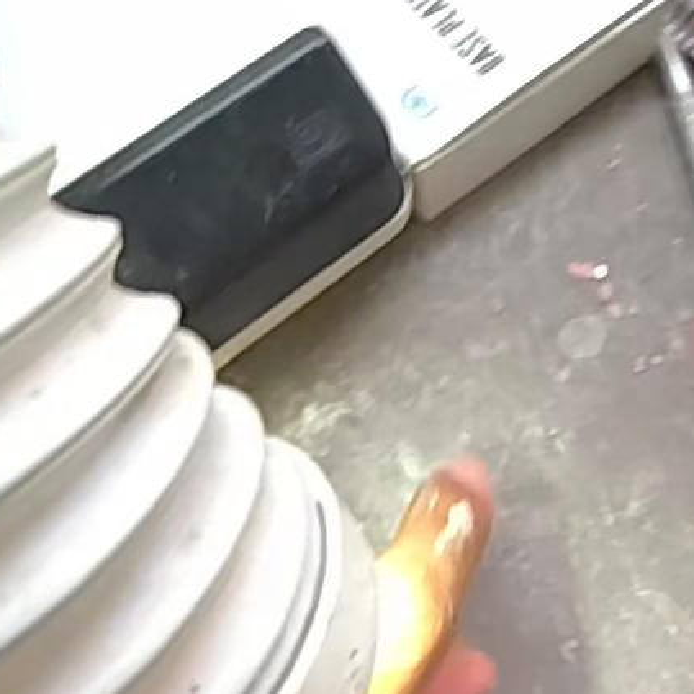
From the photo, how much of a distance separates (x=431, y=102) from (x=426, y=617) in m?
0.118

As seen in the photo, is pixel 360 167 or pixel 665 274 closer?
pixel 360 167

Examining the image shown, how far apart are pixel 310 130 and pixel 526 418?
85mm

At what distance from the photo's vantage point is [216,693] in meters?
0.114

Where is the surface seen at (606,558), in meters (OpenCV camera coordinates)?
(0.057, 0.046, 0.222)

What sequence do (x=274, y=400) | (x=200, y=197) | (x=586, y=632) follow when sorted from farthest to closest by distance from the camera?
(x=274, y=400), (x=586, y=632), (x=200, y=197)

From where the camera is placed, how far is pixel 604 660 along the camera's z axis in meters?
0.216

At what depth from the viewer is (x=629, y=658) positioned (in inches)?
8.47

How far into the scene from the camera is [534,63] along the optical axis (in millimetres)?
227

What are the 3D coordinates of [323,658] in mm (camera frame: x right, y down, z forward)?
(-2, 35, 121)

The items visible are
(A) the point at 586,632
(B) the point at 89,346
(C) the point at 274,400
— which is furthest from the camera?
(C) the point at 274,400

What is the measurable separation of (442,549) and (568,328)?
8.1cm

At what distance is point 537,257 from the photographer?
245 millimetres

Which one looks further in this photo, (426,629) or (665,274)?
(665,274)

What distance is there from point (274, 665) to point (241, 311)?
10.2 centimetres

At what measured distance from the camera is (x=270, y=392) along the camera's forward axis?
0.798 feet

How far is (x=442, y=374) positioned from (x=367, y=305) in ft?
0.083

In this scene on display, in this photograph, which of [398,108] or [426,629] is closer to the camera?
[426,629]

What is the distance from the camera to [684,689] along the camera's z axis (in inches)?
8.34

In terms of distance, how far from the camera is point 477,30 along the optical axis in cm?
23.1

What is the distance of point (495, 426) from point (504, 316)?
0.027 metres

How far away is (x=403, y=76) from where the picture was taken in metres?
0.230

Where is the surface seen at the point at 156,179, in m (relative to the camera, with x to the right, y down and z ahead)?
(-0.036, -0.032, 0.191)
